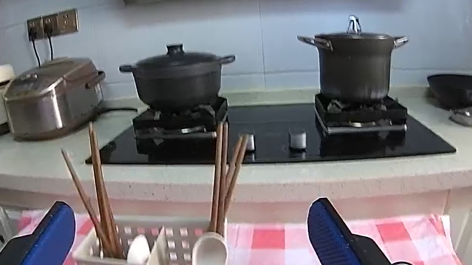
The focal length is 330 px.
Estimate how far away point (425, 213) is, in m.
0.488
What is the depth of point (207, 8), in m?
1.056
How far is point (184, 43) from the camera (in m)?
1.105
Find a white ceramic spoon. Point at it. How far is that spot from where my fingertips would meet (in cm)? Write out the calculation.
Where the fingertips would meet: pixel (195, 208), depth: about 12.9 cm
White ceramic spoon: pixel (209, 252), depth: about 30.5 cm
Ahead = object depth - fingertip depth = 30.5 - 12.9 = 17.6 cm
Right of the fingertips: about 1.6 cm
Down from the fingertips: about 9.7 cm
Total distance = sqrt(ahead^2 + right^2 + down^2) = sqrt(17.6^2 + 1.6^2 + 9.7^2) = 20.2 cm
